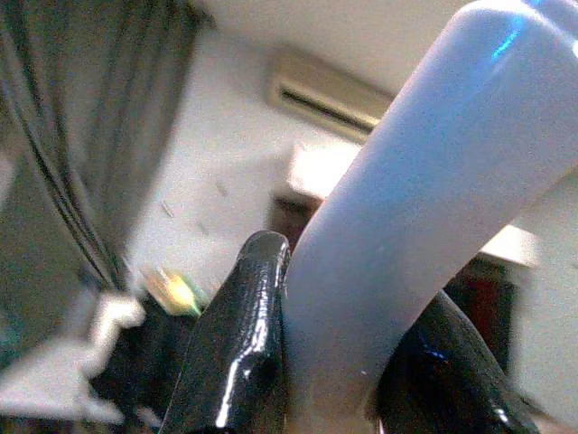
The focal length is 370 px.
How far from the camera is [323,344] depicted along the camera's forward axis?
0.208 ft

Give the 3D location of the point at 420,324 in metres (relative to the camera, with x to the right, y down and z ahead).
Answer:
(0.022, 0.018, 0.060)

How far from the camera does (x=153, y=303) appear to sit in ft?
3.006

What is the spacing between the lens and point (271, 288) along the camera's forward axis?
2.56 inches

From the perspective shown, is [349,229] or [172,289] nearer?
[349,229]

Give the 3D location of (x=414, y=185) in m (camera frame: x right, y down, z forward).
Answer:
(0.020, -0.004, 0.058)

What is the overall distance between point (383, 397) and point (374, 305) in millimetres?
20

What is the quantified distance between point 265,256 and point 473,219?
3.8cm

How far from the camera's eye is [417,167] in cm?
5.8

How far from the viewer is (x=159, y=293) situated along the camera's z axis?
930 mm

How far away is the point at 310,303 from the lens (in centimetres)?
6.3

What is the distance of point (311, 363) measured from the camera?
64 millimetres

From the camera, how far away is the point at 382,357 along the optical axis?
64mm

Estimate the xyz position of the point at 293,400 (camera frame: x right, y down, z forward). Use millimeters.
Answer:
(1, 35, 68)

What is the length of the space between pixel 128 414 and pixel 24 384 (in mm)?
367

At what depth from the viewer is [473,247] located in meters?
0.061

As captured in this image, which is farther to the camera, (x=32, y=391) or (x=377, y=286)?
(x=32, y=391)

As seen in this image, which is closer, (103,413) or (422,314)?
(422,314)
